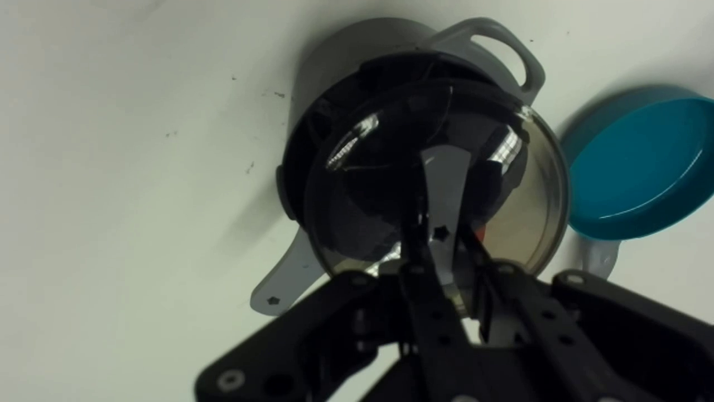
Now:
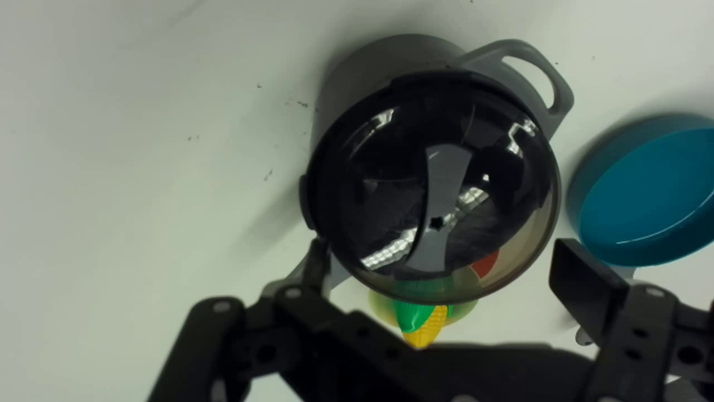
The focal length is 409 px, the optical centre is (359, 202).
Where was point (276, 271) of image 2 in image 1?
[265, 264]
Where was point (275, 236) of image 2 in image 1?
[261, 229]
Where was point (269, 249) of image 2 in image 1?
[256, 242]
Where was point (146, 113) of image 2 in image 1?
[120, 112]
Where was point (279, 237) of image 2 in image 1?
[265, 229]
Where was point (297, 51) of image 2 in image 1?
[269, 40]
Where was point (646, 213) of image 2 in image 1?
[628, 186]
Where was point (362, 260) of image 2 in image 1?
moved
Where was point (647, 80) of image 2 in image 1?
[623, 53]
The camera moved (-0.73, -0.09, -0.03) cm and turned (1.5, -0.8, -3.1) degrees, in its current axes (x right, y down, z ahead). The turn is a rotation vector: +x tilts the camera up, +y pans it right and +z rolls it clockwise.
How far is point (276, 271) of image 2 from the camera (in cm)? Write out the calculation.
Same point in image 1: (265, 264)
Lens distortion: small
With the camera's turn undone = (265, 264) rotated by (-1.5, 0.8, 3.1) degrees = (267, 270)
Shift in x = 267 − 276 = -9 px, too small to triangulate
Depth by eye ≈ 33.6 cm
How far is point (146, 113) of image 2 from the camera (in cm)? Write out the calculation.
Same point in image 1: (120, 112)
Lens distortion: small
With the camera's turn undone = (120, 112) rotated by (-1.5, 0.8, 3.1) degrees = (134, 111)
Shift in x = 134 − 146 = -12 px
Pixels from centre = 134 − 359 = -225 px
Depth = (focal length × move right − pixels from centre × move ahead) / shift = (409 × (-0.73) − (-225) × (-0.03)) / (-12) = (-298.57 − 6.75) / (-12) = -305.32 / (-12) = 25.4 cm
